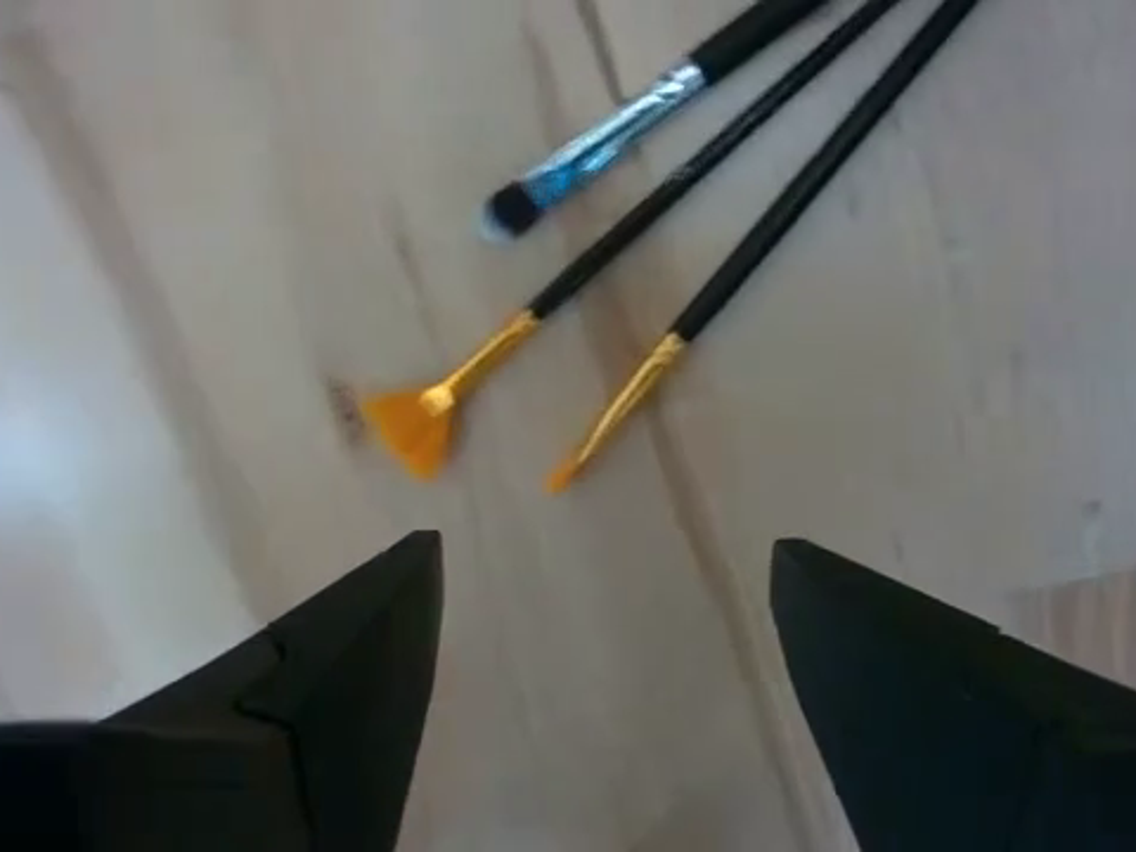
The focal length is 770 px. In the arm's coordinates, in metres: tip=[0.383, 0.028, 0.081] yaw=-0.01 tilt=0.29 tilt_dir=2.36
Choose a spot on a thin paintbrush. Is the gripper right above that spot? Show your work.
Thin paintbrush: at (919, 50)
Spot straight below the gripper: (647, 473)
Gap right in the picture ≈ 0.051 m
Gap up in the picture ≈ 0.086 m
Picture right, in the arm's axes = (cos(yaw), sin(yaw)) = (cos(-0.01), sin(-0.01)) = (1.000, -0.010)
Picture up, in the arm's axes = (-sin(yaw), cos(yaw)) = (0.010, 1.000)
Move = gap right × picture right + gap up × picture up = 0.051 × (1.000, -0.010) + 0.086 × (0.010, 1.000) = (0.052, 0.085) m
New position = tip + move = (0.383, 0.028) + (0.052, 0.085) = (0.435, 0.113) m
Distance to move = √(0.052² + 0.085²) = 0.100 m
Lined up (within 0.02 m)? 0.100 ≥ 0.02, so no
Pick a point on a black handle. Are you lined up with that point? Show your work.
Black handle: at (718, 67)
Spot straight below the gripper: (647, 473)
Gap right in the picture ≈ 0.014 m
Gap up in the picture ≈ 0.084 m
Picture right, in the arm's axes = (cos(yaw), sin(yaw)) = (cos(-0.01), sin(-0.01)) = (1.000, -0.010)
Picture up, in the arm's axes = (-sin(yaw), cos(yaw)) = (0.010, 1.000)
Move = gap right × picture right + gap up × picture up = 0.014 × (1.000, -0.010) + 0.084 × (0.010, 1.000) = (0.015, 0.084) m
New position = tip + move = (0.383, 0.028) + (0.015, 0.084) = (0.398, 0.112) m
Distance to move = √(0.015² + 0.084²) = 0.085 m
Lined up (within 0.02 m)? 0.085 ≥ 0.02, so no
